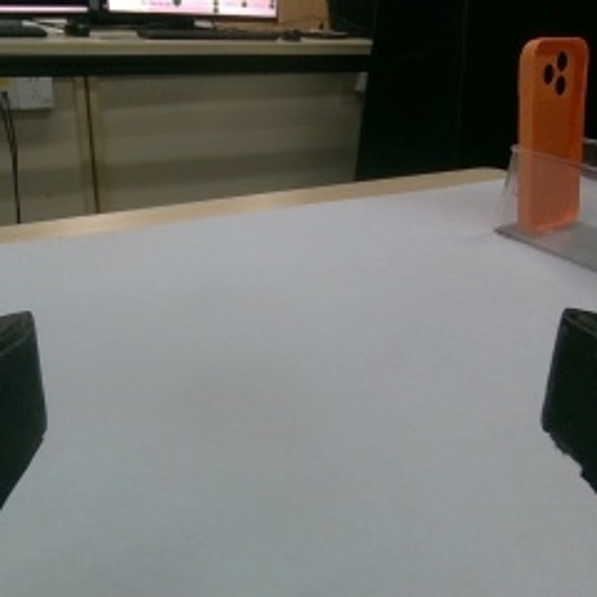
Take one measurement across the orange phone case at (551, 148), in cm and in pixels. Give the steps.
Physical size ≈ 15.4 cm
Edge pixels: (549, 230), (555, 39)
Apparent size = √((555 - 549)² + (230 - 39)²) = 191 px
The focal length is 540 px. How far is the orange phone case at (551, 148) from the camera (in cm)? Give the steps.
Distance = focal length · physical size / apparent size = 540 · 15.4 / 191 = 43.5 cm
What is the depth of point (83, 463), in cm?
21.9
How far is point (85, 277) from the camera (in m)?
0.365
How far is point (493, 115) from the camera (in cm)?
126.9
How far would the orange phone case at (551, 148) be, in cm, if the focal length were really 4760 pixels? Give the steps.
Distance = focal length · physical size / apparent size = 4760 · 15.4 / 191 = 383.8 cm
